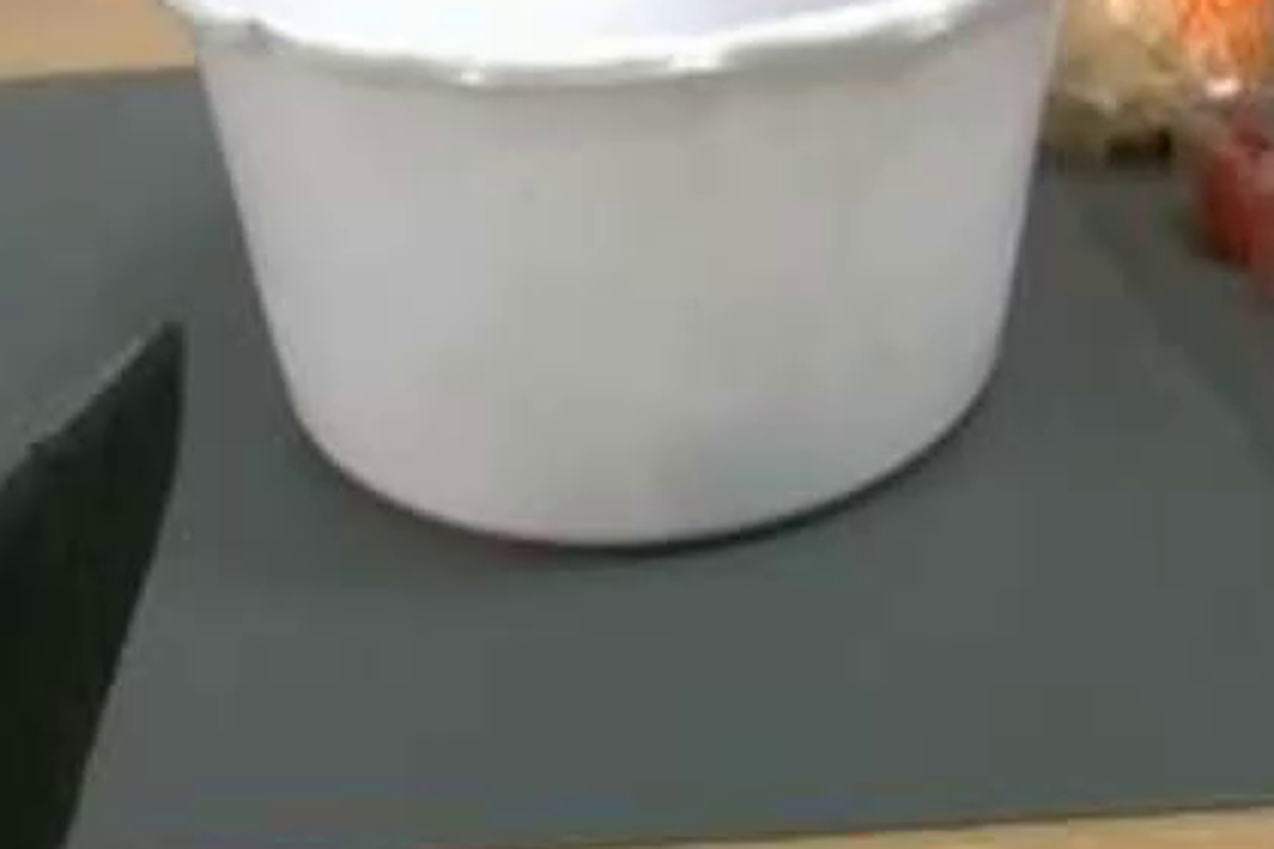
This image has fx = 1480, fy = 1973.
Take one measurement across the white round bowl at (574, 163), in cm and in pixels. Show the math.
Actual span ≈ 17.3 cm
Edge pixels: (229, 163), (1029, 163)
Span in pixels = 1029 − 229 = 800 px
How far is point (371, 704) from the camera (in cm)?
29.8
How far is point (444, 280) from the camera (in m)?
0.292
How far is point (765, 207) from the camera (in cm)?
28.2
